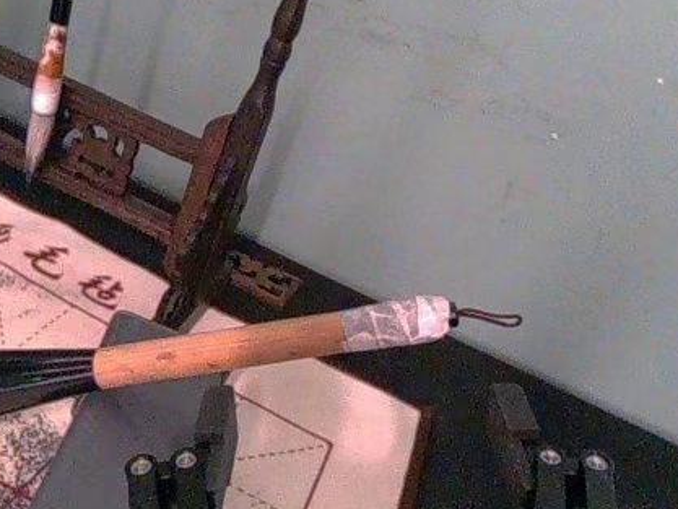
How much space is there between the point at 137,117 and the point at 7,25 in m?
0.23

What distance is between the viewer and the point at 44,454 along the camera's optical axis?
263 mm

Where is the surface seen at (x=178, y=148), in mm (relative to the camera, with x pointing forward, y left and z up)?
(305, 78, 51)

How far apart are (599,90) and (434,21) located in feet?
0.34

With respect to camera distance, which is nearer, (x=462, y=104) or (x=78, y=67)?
(x=462, y=104)

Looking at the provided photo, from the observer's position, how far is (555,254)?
414 millimetres

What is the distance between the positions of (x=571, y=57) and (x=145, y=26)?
0.28 metres

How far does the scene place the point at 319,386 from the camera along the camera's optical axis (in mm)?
355

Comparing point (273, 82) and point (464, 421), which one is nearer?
point (273, 82)

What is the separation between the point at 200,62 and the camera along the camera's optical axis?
1.388 feet

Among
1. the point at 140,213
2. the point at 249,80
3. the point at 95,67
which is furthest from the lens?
the point at 95,67

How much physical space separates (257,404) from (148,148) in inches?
8.83

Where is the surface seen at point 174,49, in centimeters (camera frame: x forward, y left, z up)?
(42.4, 11.2, 13.9)

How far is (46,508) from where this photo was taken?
0.595ft

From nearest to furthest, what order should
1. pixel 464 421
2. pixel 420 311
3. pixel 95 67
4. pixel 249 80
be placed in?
1. pixel 420 311
2. pixel 464 421
3. pixel 249 80
4. pixel 95 67

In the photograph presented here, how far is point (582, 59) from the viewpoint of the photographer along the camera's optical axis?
1.179 ft

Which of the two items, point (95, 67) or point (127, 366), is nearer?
point (127, 366)

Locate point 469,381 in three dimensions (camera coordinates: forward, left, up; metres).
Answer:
(0.416, -0.083, -0.080)

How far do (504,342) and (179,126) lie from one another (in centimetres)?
27.4

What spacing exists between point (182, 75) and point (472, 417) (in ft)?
0.95

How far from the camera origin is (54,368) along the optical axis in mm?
208

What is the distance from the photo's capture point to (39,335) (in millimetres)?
313

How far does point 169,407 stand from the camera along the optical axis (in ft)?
0.74
